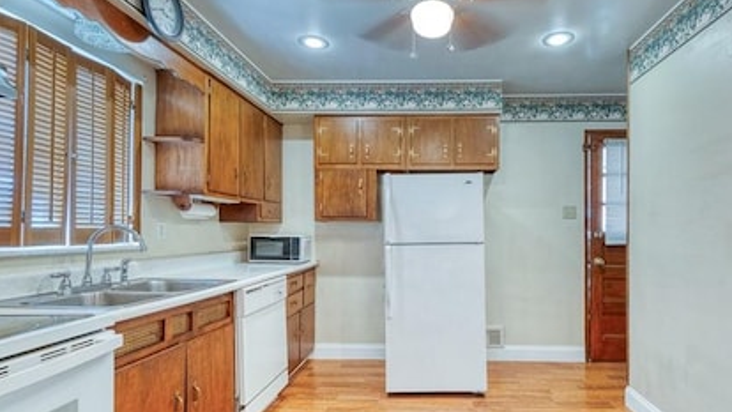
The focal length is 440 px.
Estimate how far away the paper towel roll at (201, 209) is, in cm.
299.1
